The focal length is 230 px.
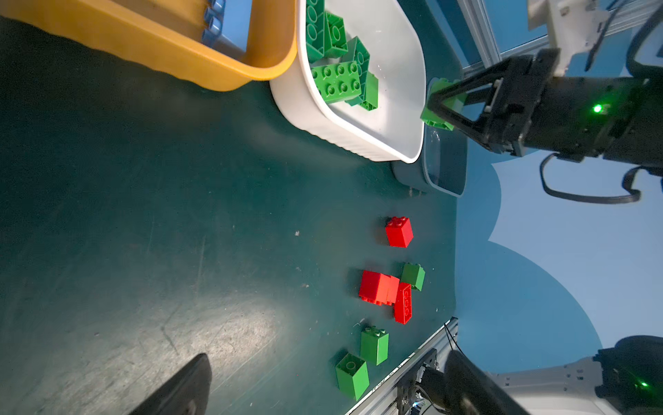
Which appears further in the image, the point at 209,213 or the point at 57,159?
the point at 209,213

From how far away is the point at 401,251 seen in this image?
1.498 ft

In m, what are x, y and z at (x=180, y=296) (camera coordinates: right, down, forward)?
(-0.116, 0.052, 0.185)

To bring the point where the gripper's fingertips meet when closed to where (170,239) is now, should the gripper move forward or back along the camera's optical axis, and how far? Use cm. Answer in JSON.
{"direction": "forward", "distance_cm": 8.5}

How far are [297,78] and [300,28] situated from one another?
30mm

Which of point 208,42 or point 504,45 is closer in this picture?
point 208,42

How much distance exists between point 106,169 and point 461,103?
307mm

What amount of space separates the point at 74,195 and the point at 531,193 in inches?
33.53

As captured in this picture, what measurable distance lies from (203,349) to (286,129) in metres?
0.210

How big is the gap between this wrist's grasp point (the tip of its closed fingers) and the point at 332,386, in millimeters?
282

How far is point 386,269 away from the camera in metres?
0.419

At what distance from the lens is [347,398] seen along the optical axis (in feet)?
1.161

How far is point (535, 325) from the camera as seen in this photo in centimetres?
61.8

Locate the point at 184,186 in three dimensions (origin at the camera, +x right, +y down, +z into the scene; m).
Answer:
(-0.112, -0.029, 0.183)

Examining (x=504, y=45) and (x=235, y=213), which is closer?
(x=235, y=213)

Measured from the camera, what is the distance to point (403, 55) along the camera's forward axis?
1.071 ft

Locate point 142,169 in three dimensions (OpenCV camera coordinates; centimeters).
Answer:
(-13.0, -3.7, 16.4)

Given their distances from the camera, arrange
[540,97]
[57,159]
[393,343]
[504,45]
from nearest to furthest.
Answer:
[57,159] → [540,97] → [393,343] → [504,45]

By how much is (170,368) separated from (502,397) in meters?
0.217

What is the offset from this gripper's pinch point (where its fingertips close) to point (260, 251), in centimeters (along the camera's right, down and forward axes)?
(-6.6, -2.6, 14.0)

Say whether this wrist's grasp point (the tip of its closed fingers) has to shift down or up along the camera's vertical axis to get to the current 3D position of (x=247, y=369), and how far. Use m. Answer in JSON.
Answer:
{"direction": "down", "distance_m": 0.081}

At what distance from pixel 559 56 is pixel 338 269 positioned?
0.282 meters

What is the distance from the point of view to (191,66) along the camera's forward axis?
0.496ft

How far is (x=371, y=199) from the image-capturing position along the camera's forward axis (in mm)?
371

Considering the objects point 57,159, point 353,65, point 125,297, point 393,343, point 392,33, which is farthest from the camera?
point 393,343

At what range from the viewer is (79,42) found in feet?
0.451

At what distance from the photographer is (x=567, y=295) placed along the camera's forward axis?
0.579 metres
